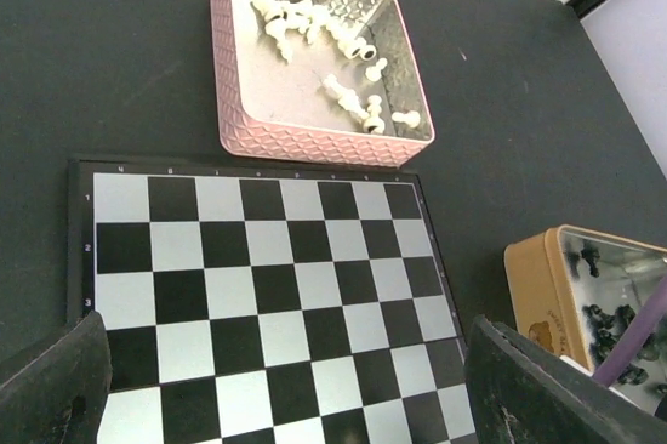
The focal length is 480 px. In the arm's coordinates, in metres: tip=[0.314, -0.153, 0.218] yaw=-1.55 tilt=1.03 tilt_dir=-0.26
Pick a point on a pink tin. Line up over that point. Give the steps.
Pink tin: at (260, 132)
Spot straight below the gripper: (134, 410)
Error right in the picture ≈ 0.054 m
Error up in the picture ≈ 0.180 m
Picture right, in the arm's axes = (cos(yaw), sin(yaw)) = (cos(-1.55), sin(-1.55)) = (0.021, -1.000)
Picture up, in the arm's axes = (-sin(yaw), cos(yaw)) = (1.000, 0.021)
Move = error right · picture right + error up · picture up = 0.054 · (0.021, -1.000) + 0.180 · (1.000, 0.021) = (0.181, -0.050) m
Goal = tip + move = (0.314, -0.153) + (0.181, -0.050) = (0.495, -0.203) m
Distance to move = √(0.181² + (-0.050)²) = 0.188 m
Already lined up (within 0.02 m)? 0.188 ≥ 0.02, so no
